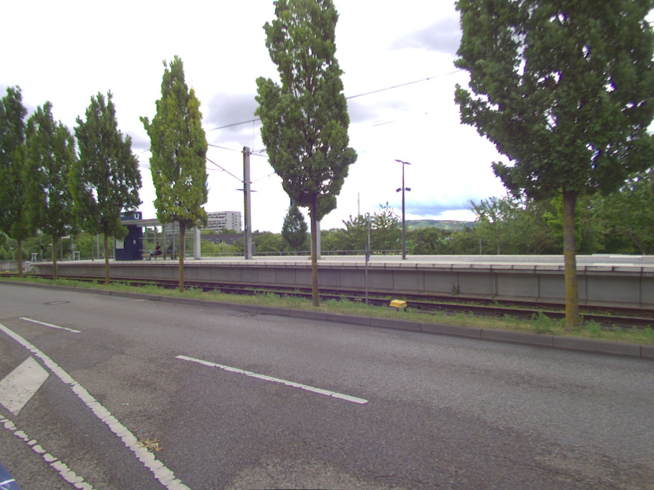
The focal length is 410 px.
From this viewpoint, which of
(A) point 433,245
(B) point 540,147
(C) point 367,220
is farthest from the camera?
(A) point 433,245

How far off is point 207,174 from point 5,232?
670 inches

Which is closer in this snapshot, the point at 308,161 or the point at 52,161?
the point at 308,161

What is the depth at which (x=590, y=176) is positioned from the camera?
6.76 metres

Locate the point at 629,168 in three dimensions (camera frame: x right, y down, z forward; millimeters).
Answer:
(4968, -1220, 7121)

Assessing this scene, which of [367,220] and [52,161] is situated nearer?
[52,161]

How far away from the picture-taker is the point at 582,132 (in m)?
6.83

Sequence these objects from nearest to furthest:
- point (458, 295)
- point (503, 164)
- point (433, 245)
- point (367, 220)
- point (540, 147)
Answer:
1. point (540, 147)
2. point (503, 164)
3. point (458, 295)
4. point (367, 220)
5. point (433, 245)

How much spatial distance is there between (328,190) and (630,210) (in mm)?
20606

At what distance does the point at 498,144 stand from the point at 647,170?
2.48 meters

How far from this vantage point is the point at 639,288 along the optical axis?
11.6m

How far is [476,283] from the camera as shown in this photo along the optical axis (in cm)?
1393

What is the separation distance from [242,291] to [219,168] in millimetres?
8335

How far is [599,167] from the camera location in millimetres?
6716

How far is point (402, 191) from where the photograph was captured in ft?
58.5

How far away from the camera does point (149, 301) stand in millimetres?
11976

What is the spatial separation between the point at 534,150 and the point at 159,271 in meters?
22.8

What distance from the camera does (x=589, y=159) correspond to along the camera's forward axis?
21.9 feet

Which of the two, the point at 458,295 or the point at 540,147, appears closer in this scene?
the point at 540,147

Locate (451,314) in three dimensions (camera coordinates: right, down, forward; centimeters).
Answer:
(332, 181, 1126)

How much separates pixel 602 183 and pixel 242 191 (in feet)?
60.4

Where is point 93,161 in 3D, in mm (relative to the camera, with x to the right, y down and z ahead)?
(-9988, -3478, 16774)

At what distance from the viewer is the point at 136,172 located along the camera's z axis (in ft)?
57.1
